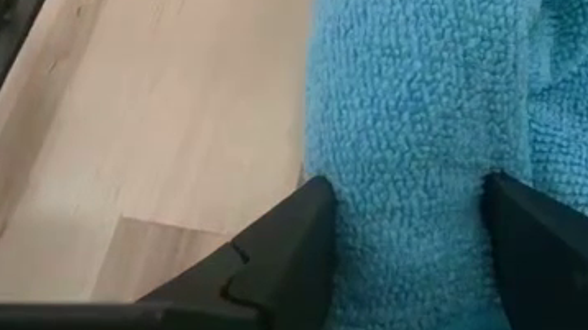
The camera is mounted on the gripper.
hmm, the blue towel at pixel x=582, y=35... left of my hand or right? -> right
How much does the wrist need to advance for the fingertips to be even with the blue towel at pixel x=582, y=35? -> 2 cm
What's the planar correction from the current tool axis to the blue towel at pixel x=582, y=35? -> right: 4 cm; up: 3 cm
